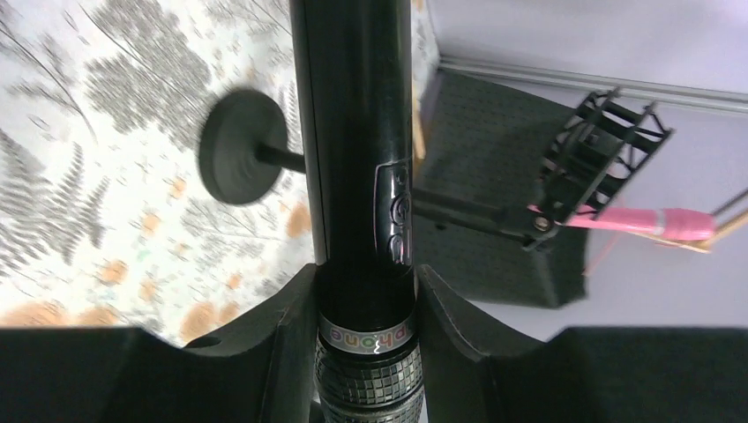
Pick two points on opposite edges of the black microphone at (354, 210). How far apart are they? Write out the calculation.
Real size ≈ 3.0 cm
Edge pixels: (312, 212), (410, 209)
Size in the image = sqrt((410 - 312)^2 + (212 - 209)^2) = 98 px
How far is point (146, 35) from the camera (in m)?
0.249
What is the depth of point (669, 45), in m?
0.672
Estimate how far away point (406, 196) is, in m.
0.116
